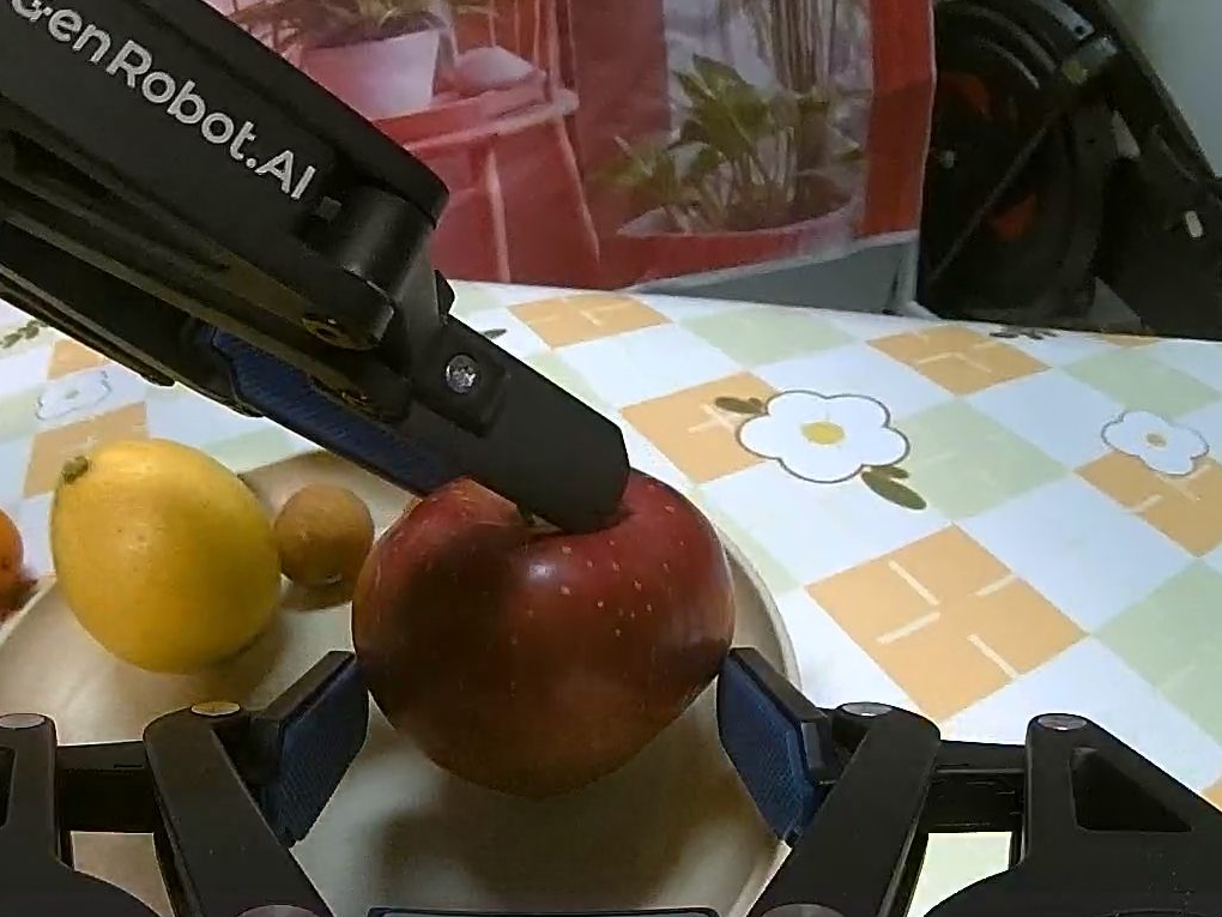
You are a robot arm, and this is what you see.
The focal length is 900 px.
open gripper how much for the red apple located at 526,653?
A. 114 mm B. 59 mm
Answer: B
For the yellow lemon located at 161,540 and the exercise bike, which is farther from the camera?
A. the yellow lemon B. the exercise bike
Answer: B
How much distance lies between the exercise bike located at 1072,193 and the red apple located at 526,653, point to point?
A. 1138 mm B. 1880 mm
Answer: A
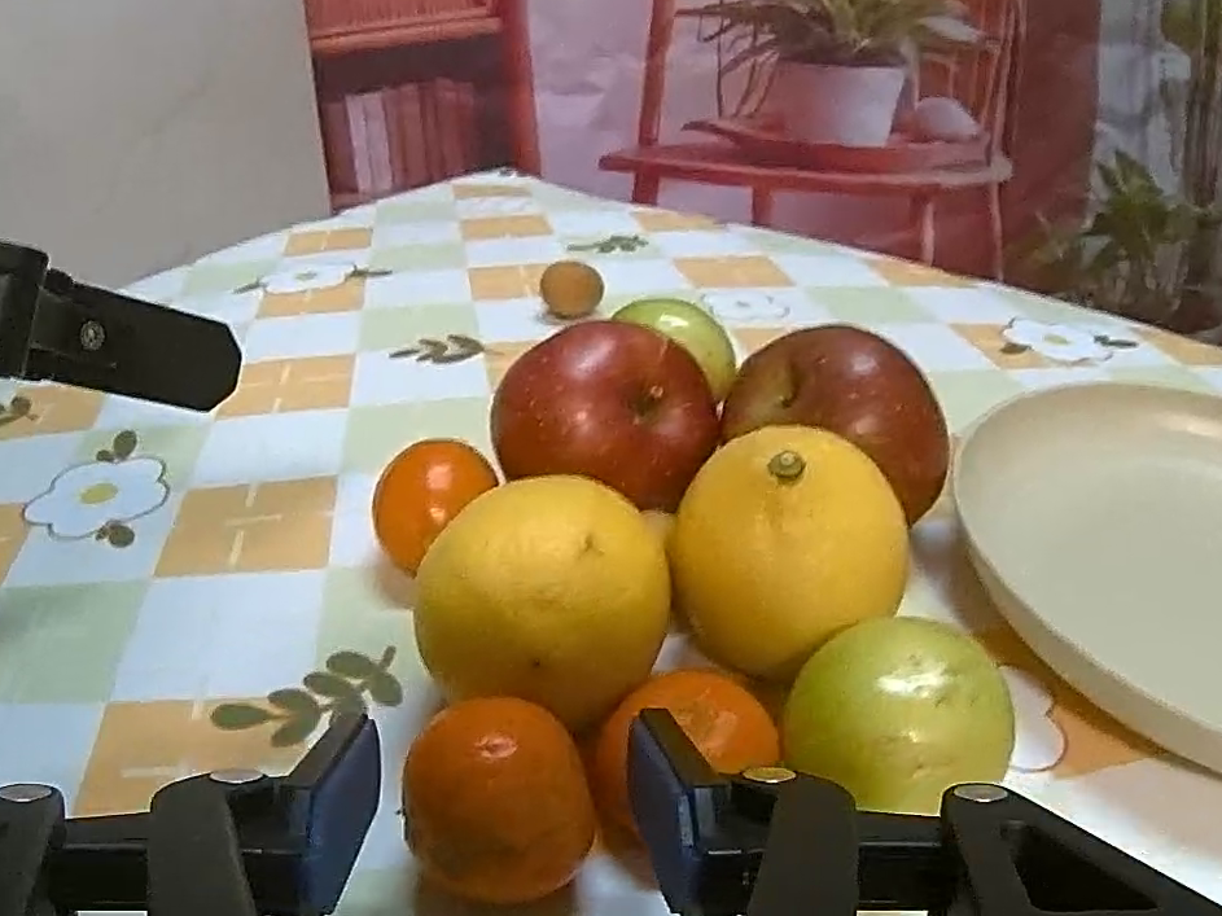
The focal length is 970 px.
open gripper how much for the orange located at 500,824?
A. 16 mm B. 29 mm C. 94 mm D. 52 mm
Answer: B
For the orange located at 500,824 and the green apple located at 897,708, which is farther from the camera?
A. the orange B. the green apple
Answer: B
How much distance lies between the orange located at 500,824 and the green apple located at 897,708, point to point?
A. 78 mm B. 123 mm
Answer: A
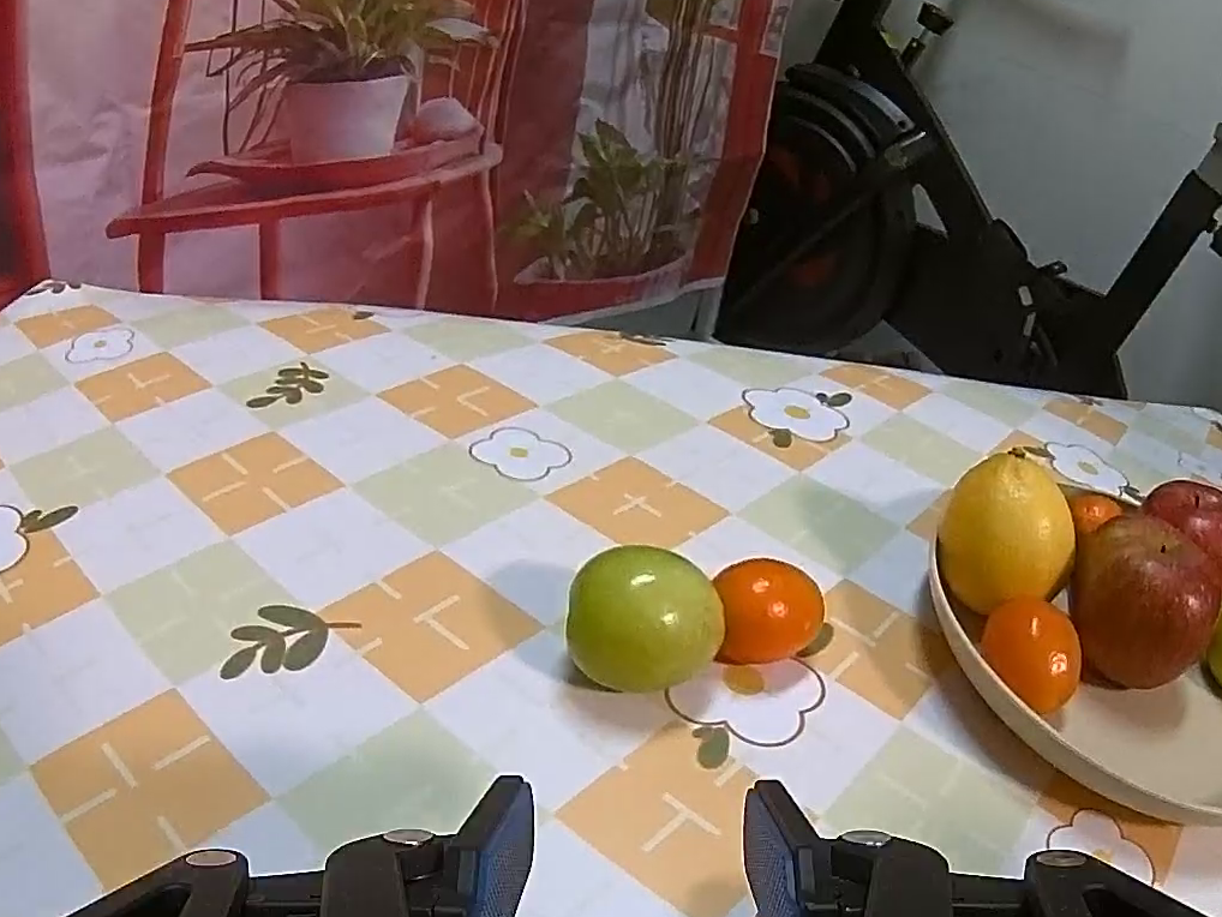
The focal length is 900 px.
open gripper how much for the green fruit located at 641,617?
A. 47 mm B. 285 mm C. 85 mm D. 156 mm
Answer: A
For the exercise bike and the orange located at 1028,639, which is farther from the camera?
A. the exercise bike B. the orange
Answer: A
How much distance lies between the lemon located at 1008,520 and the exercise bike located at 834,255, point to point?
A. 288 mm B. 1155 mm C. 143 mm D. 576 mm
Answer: B
